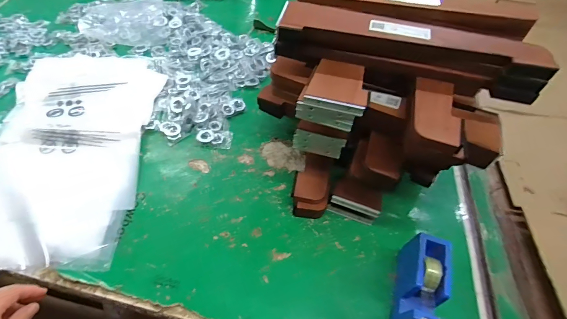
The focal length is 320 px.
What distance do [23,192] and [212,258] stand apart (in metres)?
0.38

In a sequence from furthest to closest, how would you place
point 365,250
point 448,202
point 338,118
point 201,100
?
point 201,100, point 448,202, point 365,250, point 338,118

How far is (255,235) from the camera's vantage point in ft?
1.78

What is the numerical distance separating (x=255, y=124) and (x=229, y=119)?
6.2 centimetres

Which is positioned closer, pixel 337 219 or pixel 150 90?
pixel 337 219

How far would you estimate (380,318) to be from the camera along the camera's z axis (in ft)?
1.60

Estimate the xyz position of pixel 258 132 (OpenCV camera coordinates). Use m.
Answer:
(-0.056, -0.059, 0.702)

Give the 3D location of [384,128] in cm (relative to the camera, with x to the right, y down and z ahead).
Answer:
(15.0, -4.7, 51.0)

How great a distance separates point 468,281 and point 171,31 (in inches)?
34.46

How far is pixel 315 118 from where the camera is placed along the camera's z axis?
18.29 inches

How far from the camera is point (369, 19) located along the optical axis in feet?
1.57

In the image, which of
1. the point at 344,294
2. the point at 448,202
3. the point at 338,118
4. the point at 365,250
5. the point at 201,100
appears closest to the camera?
the point at 338,118

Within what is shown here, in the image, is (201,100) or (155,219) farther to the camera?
(201,100)

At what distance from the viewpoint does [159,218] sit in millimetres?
550

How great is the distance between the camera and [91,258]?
486 mm

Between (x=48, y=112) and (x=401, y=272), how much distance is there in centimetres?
75.8

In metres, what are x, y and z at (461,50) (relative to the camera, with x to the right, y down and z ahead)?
(0.227, -0.140, 0.450)

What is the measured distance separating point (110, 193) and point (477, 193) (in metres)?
0.69

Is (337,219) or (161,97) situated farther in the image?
(161,97)

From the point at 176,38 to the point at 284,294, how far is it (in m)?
0.71

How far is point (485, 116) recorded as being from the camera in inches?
19.93

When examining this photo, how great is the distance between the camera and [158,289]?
474 mm

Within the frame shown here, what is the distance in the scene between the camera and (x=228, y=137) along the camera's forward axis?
68.0 centimetres
